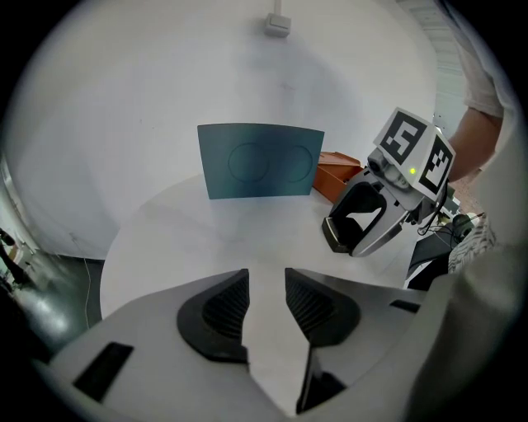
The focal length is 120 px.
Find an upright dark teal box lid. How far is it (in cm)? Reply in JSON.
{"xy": [259, 161], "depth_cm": 23.0}
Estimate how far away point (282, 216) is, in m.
0.23
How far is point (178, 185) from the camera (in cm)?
30.8
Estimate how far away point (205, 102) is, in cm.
33.9
